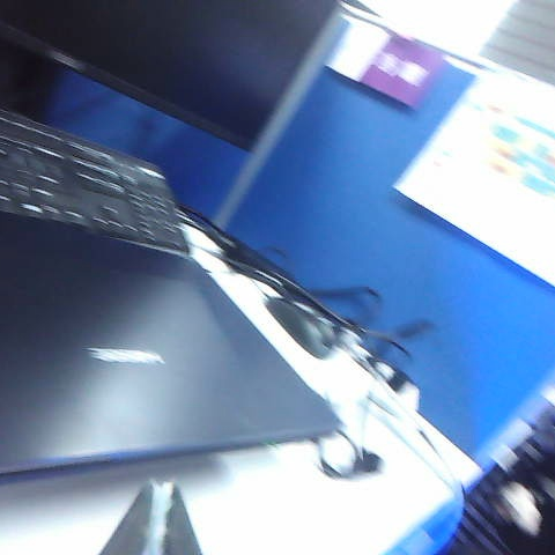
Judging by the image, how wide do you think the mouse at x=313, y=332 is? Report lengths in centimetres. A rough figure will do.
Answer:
4
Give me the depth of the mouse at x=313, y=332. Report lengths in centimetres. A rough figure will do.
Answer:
57
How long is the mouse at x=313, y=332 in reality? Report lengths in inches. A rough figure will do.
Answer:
4
